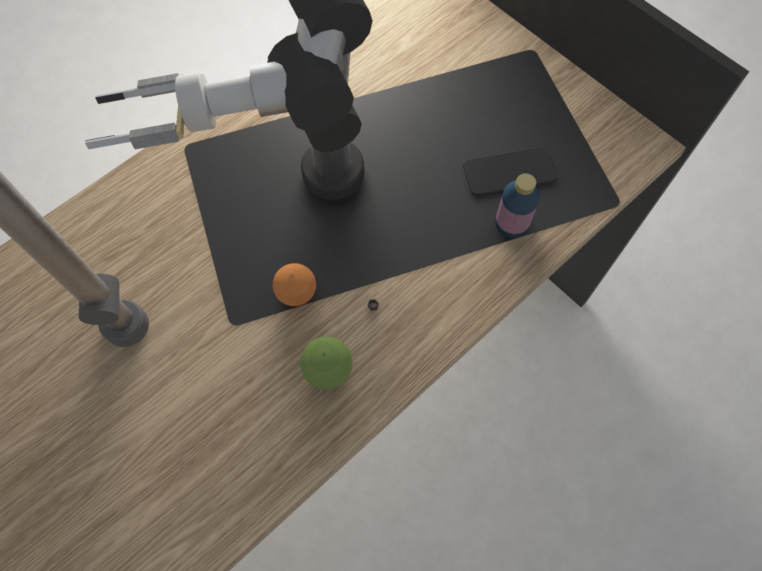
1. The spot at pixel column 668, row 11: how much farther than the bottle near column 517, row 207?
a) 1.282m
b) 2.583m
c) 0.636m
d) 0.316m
a
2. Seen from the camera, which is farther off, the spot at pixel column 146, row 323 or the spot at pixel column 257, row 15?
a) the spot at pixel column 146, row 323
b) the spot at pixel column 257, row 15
b
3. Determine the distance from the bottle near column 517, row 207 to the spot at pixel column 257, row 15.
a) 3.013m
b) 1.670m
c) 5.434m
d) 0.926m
b
